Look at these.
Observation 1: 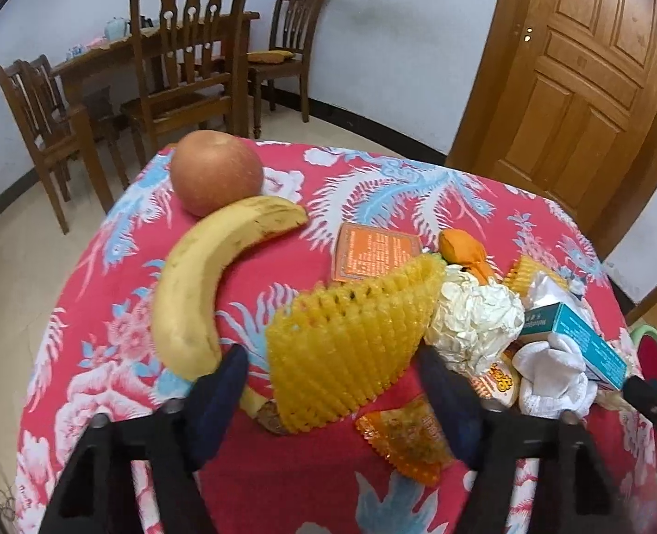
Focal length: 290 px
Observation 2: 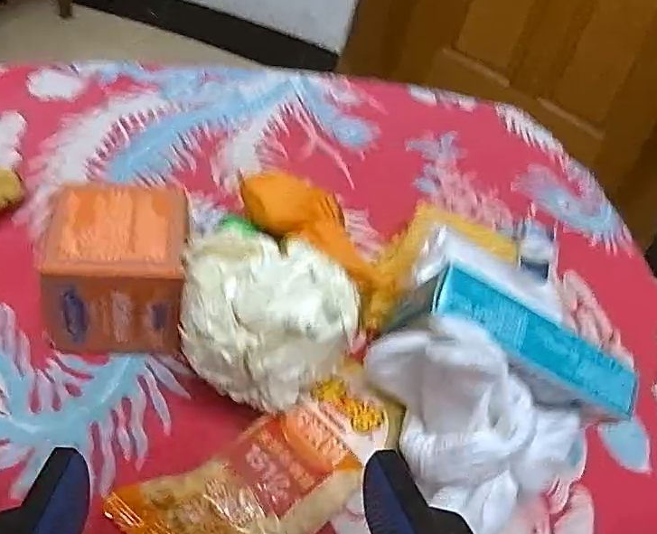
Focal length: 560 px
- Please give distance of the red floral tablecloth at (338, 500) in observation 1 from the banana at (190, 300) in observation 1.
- 126 mm
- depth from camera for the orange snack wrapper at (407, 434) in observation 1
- 116 mm
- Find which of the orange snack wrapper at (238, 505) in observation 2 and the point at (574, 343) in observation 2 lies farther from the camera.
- the point at (574, 343) in observation 2
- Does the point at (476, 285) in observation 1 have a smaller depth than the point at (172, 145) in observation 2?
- yes
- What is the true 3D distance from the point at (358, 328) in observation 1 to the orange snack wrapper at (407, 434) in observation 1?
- 73 mm
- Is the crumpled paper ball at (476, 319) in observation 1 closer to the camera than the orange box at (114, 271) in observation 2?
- yes
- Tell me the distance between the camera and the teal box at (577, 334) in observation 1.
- 111 mm
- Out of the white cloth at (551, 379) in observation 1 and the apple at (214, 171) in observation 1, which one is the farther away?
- the apple
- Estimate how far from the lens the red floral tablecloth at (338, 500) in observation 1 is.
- 105 mm
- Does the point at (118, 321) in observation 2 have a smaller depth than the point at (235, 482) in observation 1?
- no
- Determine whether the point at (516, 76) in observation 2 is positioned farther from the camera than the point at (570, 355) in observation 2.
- yes
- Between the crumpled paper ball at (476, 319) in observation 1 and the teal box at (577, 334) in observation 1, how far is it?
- 74 mm
